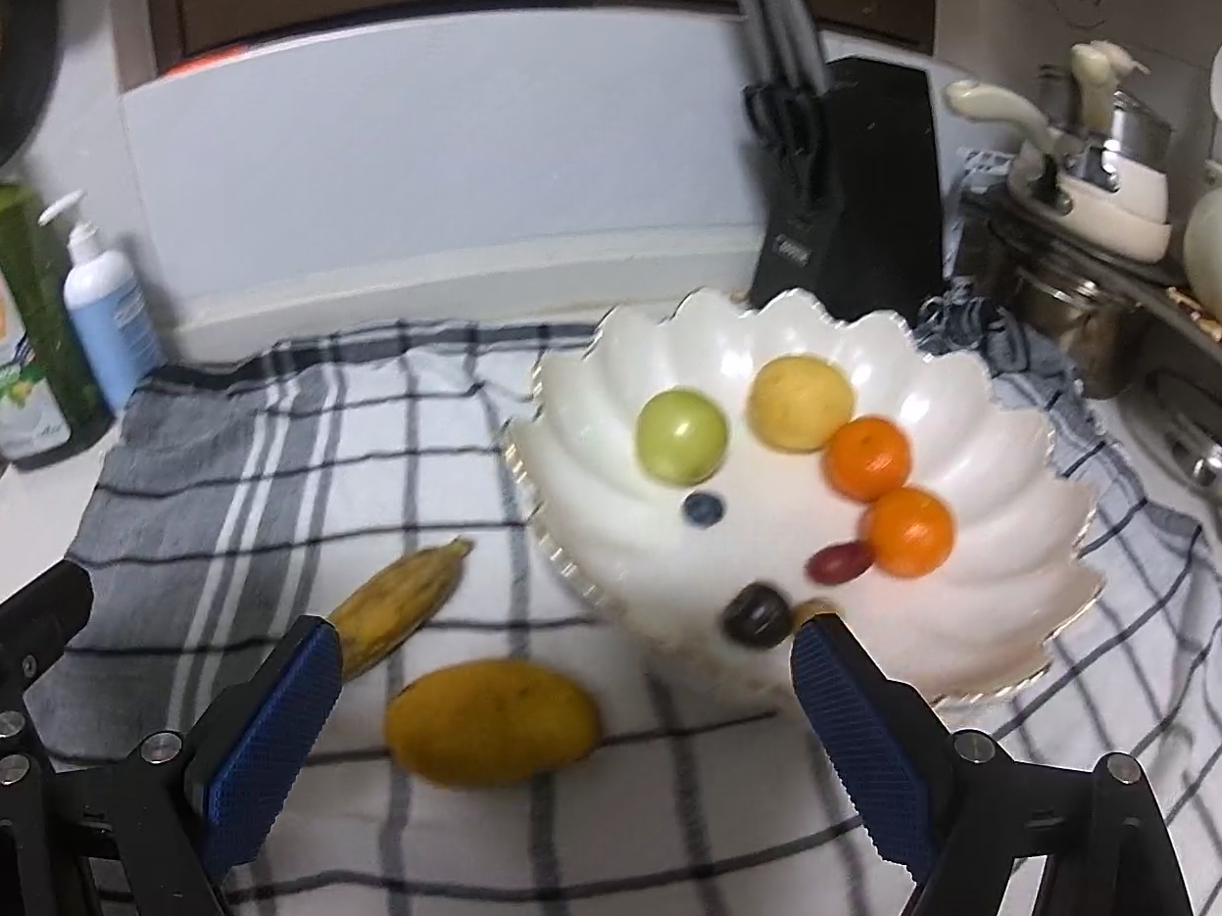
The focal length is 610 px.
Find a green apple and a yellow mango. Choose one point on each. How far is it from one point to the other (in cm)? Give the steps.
Green apple: pixel (681, 436), depth ≈ 29.4 cm
Yellow mango: pixel (492, 723), depth ≈ 19.0 cm
Difference in the image plane ≈ 12.9 cm
Depth difference = 29.4 − 19.0 = 10.4 cm
Distance = √(difference in the image plane² + depth difference²) = √(12.9² + 10.4²) = 16.6 cm
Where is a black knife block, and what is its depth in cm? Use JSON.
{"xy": [853, 209], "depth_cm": 37.6}
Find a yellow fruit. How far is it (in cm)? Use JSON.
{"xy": [801, 405], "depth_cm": 30.6}
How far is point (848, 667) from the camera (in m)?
0.087
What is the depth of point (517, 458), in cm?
24.9
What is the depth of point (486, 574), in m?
0.285
